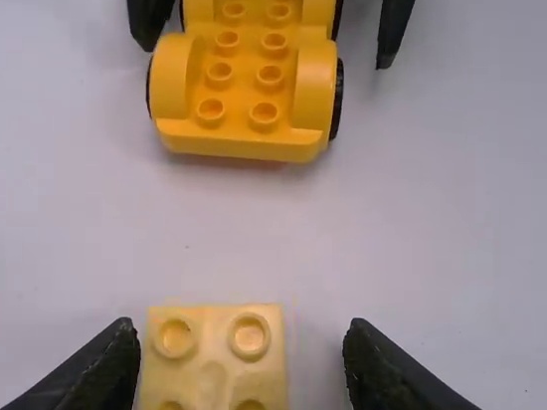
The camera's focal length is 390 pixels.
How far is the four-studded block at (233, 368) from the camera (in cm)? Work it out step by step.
True size: about 3.2 cm
Endpoints: (140, 368), (285, 368)
Size in pixels = 285 - 140 = 145 px
Distance = focal length * true size / size in pixels = 390 * 3.2 / 145 = 8.6 cm
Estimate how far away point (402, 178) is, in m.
0.13
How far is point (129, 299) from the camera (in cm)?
11.4
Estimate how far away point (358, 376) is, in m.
0.08
